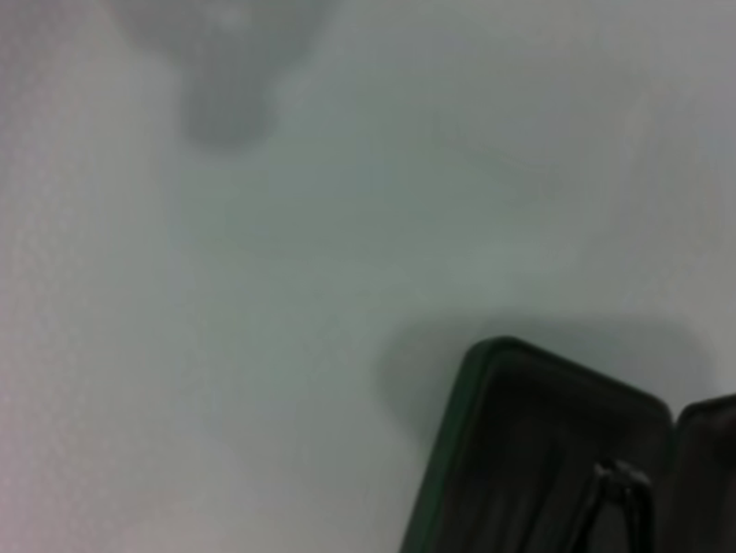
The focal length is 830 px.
The depth of the spot at pixel (252, 475) is 9.2 in.
The spot at pixel (77, 324) lies at roughly 8.9 in from the camera.
Between the spot at pixel (67, 522) and the spot at pixel (470, 146), the lens is nearest to the spot at pixel (67, 522).
